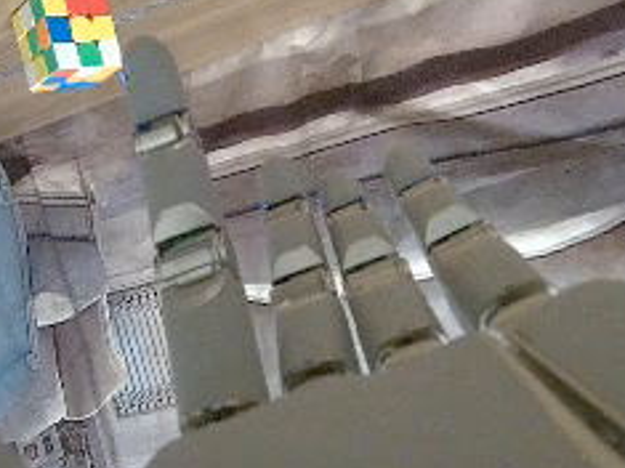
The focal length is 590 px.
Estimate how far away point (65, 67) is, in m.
0.438
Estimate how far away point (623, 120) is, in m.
0.635
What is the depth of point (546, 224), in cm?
63.0
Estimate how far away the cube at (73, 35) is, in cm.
44.6
